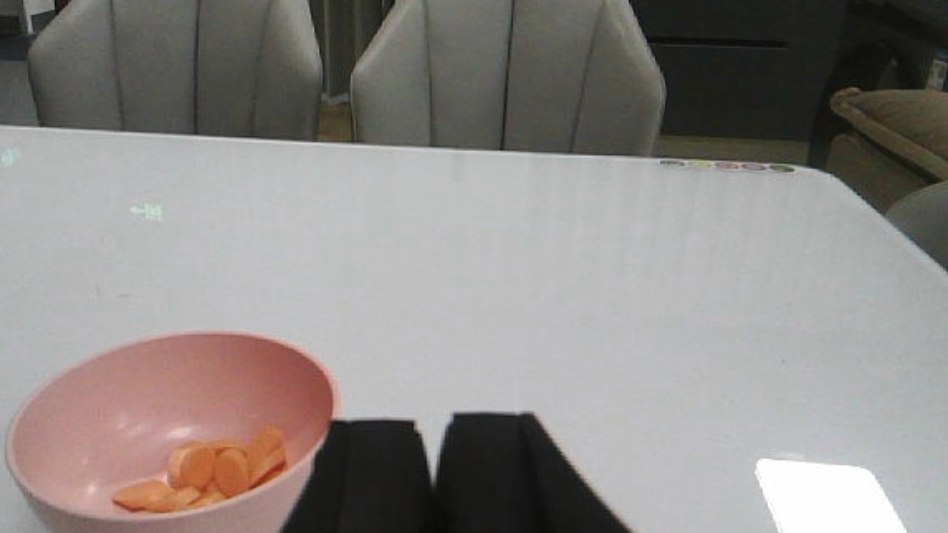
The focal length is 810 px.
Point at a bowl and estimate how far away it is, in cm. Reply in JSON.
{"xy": [100, 431], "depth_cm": 38.7}
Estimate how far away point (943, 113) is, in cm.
136.9
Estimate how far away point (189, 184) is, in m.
0.78
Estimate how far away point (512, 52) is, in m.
1.32
